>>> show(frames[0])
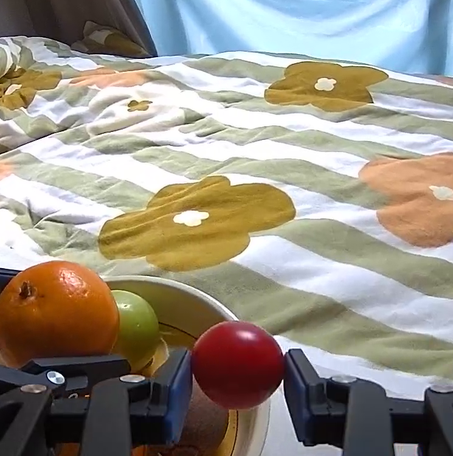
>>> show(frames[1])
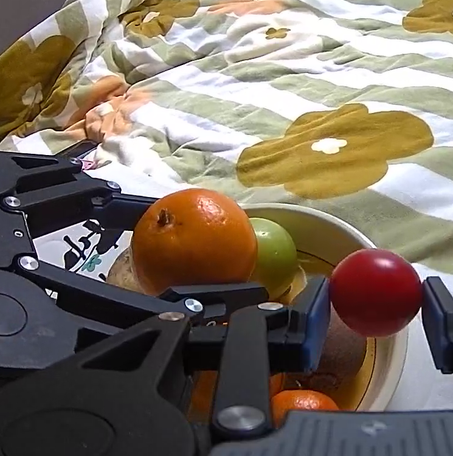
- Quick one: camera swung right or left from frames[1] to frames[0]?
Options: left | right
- right
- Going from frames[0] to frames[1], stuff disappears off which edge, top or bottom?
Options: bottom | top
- top
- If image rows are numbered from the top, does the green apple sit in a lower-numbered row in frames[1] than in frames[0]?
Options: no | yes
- yes
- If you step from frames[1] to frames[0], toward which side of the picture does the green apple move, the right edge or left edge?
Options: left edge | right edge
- left edge
